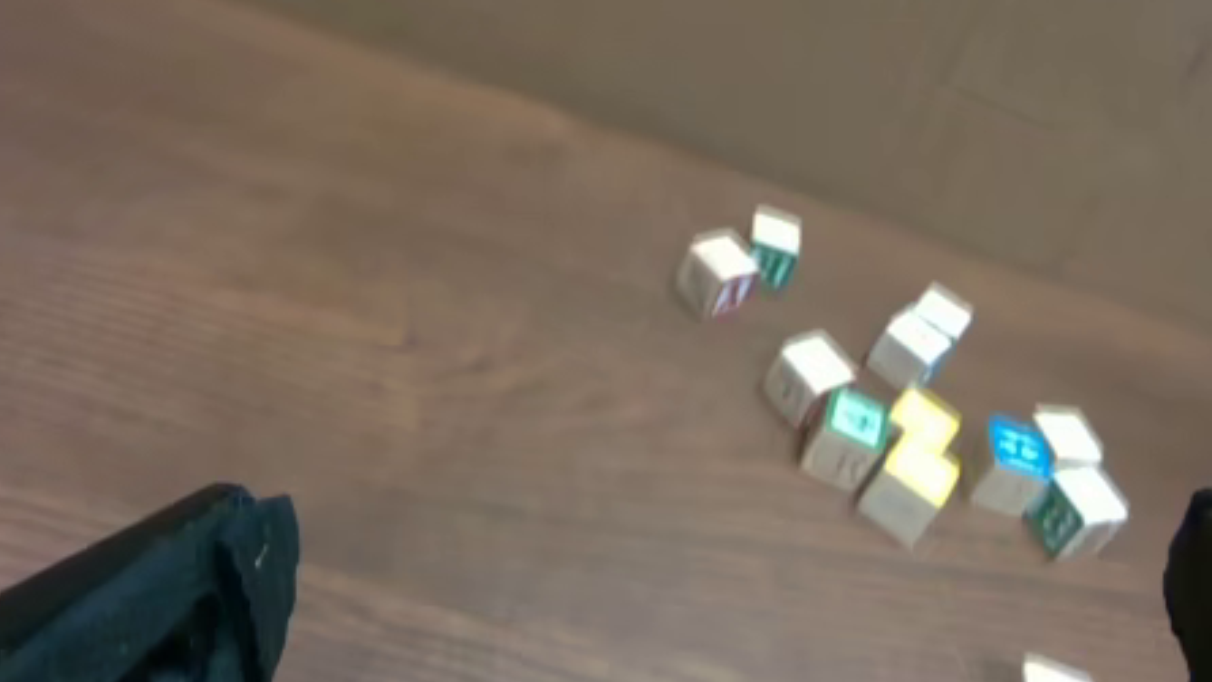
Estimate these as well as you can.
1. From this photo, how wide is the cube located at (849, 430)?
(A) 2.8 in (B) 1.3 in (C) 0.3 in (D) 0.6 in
B
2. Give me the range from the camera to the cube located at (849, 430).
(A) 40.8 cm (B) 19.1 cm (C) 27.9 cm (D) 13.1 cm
A
